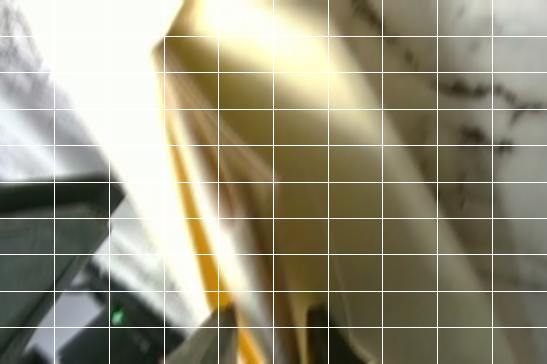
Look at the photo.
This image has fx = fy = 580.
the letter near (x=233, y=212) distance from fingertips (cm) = 4
